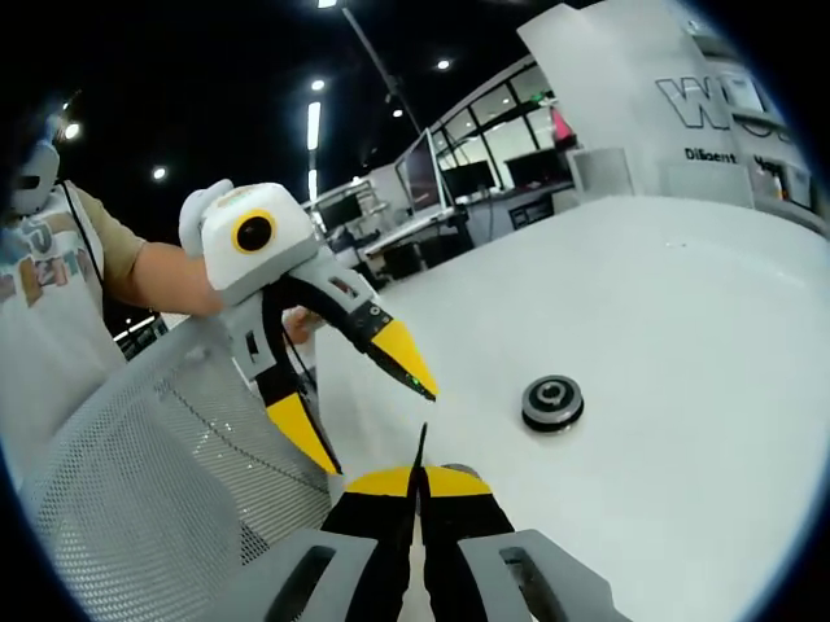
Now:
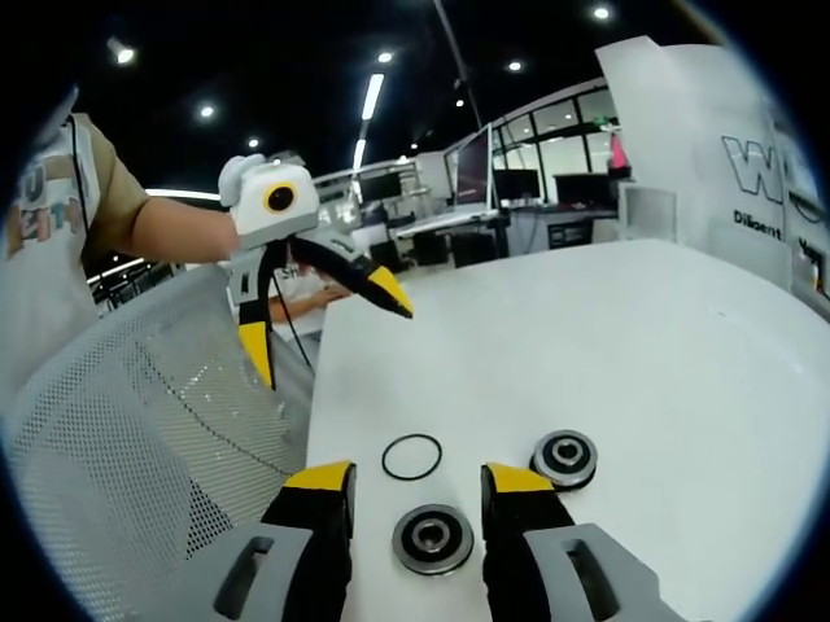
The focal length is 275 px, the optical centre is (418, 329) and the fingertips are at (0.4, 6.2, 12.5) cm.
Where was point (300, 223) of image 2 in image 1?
[290, 258]
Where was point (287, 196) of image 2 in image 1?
[262, 228]
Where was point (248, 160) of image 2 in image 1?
[207, 193]
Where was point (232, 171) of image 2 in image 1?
[191, 212]
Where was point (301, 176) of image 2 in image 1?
[277, 198]
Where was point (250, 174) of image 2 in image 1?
[212, 210]
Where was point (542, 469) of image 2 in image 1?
[531, 413]
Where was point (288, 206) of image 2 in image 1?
[267, 241]
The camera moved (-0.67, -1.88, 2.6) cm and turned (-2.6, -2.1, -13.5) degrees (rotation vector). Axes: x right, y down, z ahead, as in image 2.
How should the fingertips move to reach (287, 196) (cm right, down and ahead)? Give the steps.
In image 1: (262, 228)
Lens distortion: too large to triangulate
Depth by eye ≈ 18.4 cm
Right of the camera ≈ -10.5 cm
Down from the camera ≈ -10.7 cm
Offset = (right, down, depth) - fingertips = (-10.5, -10.7, 18.4) - (0.4, 6.2, 12.5) = (-10.9, -16.9, 5.9) cm
Between the fingers? no
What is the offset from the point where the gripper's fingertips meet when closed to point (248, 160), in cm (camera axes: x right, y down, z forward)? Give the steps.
In image 1: (207, 193)
Lens distortion: too large to triangulate
Depth by eye ≈ 16.9 cm
Right of the camera ≈ -14.6 cm
Down from the camera ≈ -14.6 cm
Offset = (right, down, depth) - fingertips = (-14.6, -14.6, 16.9) - (0.4, 6.2, 12.5) = (-15.0, -20.8, 4.4) cm
Between the fingers? no
